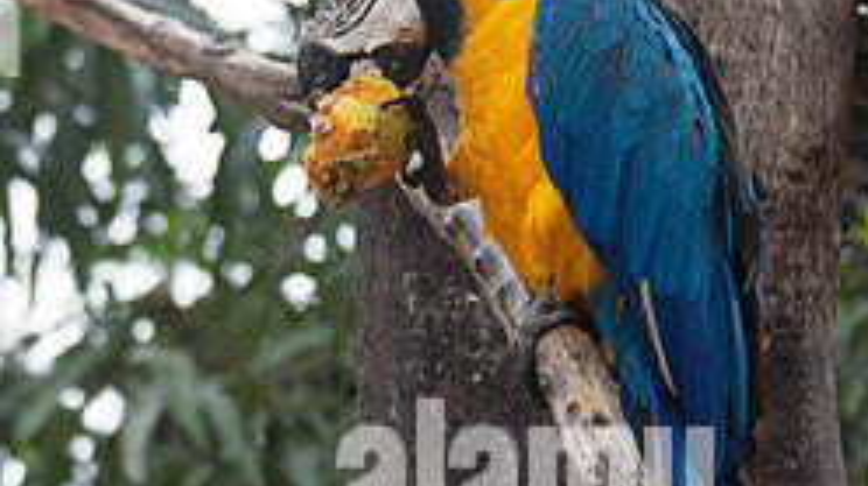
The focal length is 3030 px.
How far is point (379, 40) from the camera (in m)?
1.861
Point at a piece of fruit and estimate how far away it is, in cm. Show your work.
Location: (358, 138)
Edge pixels: (327, 197), (386, 78)
Size in pixels = sqrt((386 - 327)^2 + (197 - 78)^2) = 133 px
True size ≈ 8.1 cm
Depth = focal length * true size / size in pixels = 3030 * 8.1 / 133 = 184.5 cm
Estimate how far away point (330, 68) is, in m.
1.877
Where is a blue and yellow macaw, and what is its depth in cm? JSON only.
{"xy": [645, 277], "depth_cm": 181.5}
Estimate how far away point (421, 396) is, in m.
2.055
